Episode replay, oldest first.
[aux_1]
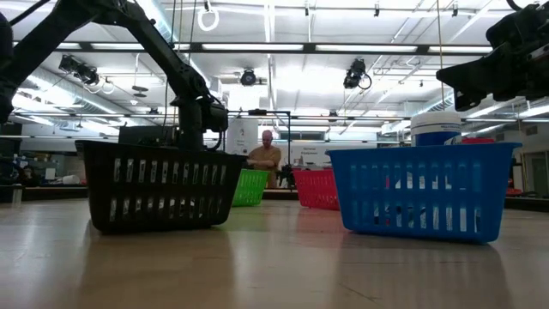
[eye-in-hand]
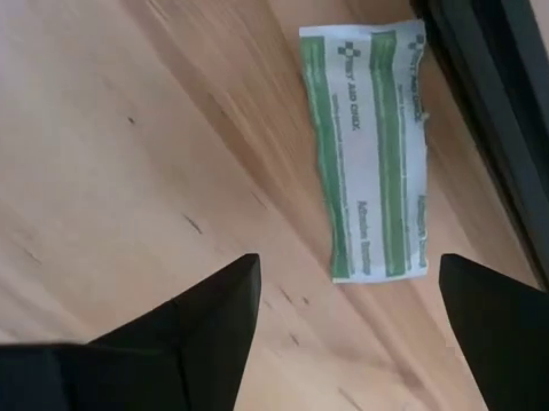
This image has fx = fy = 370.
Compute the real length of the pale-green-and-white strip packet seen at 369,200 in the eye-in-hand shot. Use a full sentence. The actual length of the pale-green-and-white strip packet seen at 369,200 in the eye-in-hand shot is close to 83 mm.
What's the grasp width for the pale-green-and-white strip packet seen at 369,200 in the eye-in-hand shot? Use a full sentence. The real width of the pale-green-and-white strip packet seen at 369,200 in the eye-in-hand shot is roughly 33 mm.
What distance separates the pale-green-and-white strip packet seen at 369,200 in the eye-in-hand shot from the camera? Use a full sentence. From the lens, the pale-green-and-white strip packet seen at 369,200 in the eye-in-hand shot is about 120 mm away.
